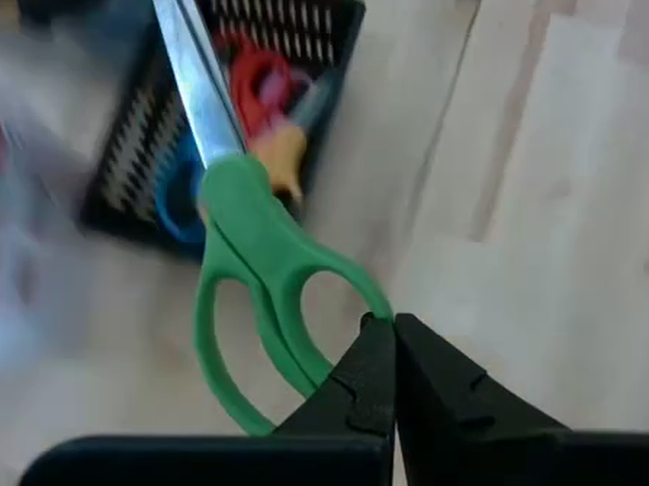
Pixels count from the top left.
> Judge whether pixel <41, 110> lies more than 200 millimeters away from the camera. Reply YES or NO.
YES.
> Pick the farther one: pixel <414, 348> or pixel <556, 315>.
Pixel <556, 315>.
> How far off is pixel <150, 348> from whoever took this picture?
278 millimeters.
